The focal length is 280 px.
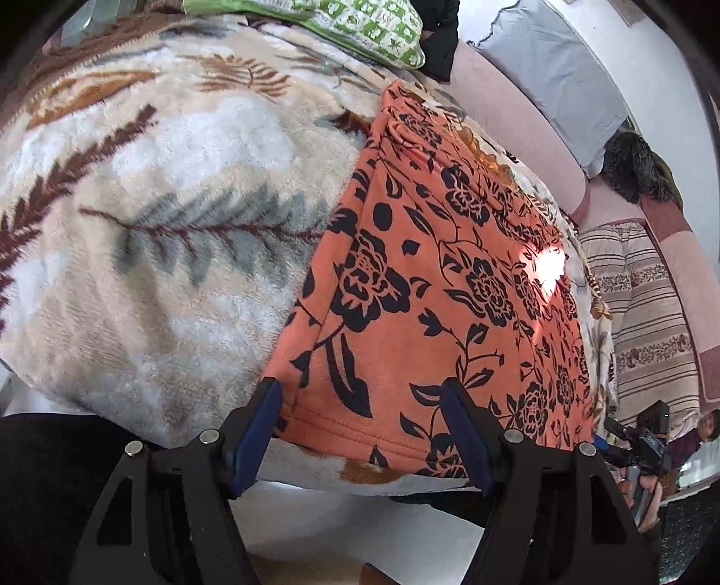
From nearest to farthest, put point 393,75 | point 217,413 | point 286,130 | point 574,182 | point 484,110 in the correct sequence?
point 217,413 → point 286,130 → point 393,75 → point 484,110 → point 574,182

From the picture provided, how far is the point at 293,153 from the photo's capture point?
0.18 m

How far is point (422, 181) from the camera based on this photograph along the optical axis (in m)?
0.26

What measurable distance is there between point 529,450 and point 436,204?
236mm

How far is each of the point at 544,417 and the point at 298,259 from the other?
0.946ft

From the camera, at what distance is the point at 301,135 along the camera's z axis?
0.619 feet

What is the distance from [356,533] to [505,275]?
0.60 m

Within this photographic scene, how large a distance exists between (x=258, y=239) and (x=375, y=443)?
5.17 inches

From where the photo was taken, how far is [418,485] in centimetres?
17.1

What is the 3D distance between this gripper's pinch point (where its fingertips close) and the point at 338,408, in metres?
0.02

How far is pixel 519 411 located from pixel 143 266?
0.975 feet

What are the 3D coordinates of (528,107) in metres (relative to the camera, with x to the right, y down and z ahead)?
(0.483, -0.574, 0.514)

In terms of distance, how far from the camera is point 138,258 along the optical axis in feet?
0.34

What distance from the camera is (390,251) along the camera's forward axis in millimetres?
189

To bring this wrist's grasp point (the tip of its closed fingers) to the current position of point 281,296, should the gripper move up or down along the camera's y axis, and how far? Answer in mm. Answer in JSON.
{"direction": "up", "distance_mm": 41}

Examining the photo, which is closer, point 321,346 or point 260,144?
point 321,346

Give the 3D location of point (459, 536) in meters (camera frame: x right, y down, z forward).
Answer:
(0.301, 0.678, 0.576)

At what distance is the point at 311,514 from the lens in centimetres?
45.5

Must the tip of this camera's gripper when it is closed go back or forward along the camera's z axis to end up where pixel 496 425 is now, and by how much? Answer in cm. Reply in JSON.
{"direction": "back", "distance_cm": 5.2}

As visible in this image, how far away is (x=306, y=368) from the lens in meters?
0.13

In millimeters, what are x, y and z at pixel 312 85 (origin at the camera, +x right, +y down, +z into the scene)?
(-51, -249, 231)

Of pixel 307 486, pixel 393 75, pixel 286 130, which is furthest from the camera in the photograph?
pixel 393 75

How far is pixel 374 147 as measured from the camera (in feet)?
0.74

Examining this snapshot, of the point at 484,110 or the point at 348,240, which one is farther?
the point at 484,110

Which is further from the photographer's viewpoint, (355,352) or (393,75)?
(393,75)

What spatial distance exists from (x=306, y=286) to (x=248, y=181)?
7.8 cm

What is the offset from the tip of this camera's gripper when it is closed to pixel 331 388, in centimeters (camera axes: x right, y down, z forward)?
(-1.4, 0.7, 1.0)
